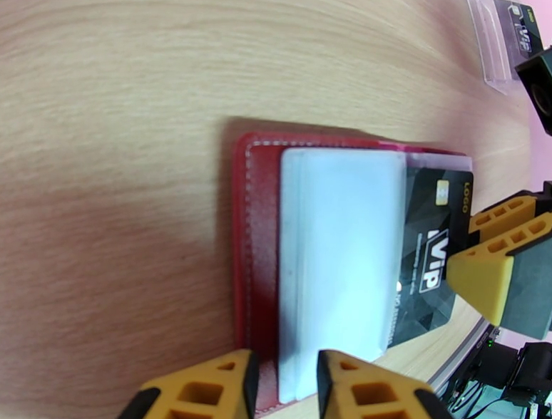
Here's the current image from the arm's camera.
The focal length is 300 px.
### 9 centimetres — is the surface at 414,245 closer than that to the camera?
no

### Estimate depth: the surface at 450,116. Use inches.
Its depth is about 6 inches.

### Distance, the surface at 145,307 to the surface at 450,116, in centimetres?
Around 18 centimetres.

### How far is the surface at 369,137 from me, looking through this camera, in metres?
Somewhere near 0.11 metres.

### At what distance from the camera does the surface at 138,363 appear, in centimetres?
I'd estimate 7 centimetres.

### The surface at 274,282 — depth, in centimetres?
I'd estimate 9 centimetres.

